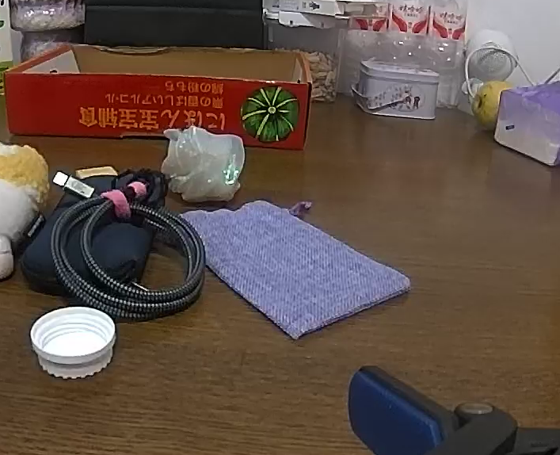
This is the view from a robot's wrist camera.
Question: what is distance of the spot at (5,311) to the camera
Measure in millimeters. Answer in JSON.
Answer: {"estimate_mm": 302}

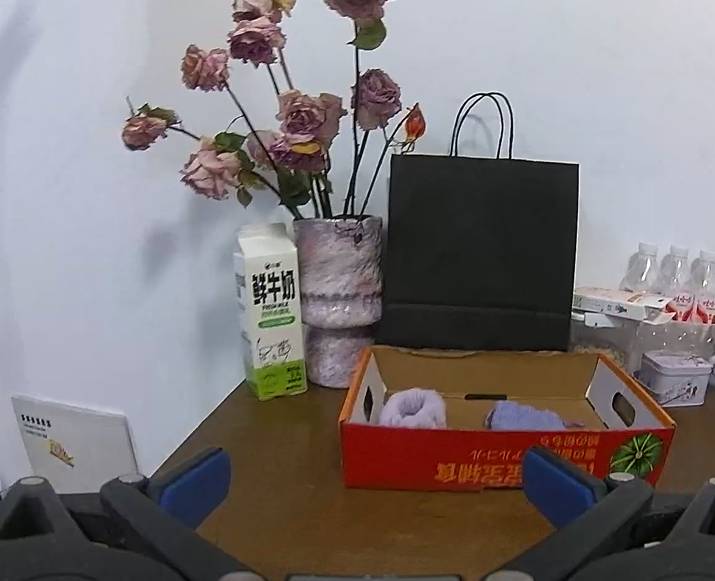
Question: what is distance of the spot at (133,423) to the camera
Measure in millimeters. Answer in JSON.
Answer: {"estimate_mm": 877}

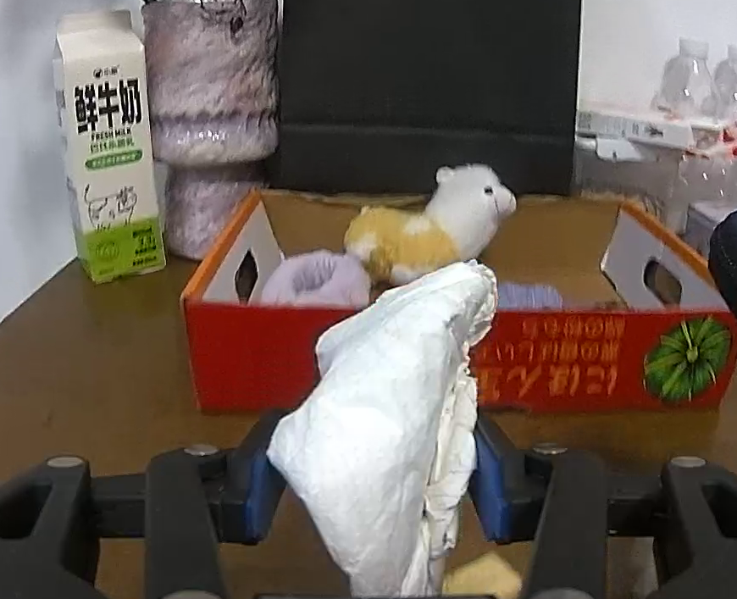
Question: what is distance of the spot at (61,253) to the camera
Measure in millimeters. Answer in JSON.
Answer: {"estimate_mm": 710}

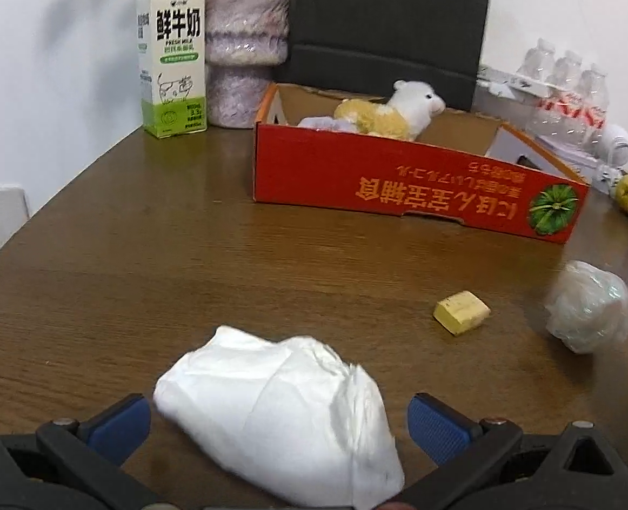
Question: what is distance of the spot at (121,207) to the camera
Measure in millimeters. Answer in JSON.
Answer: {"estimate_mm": 324}

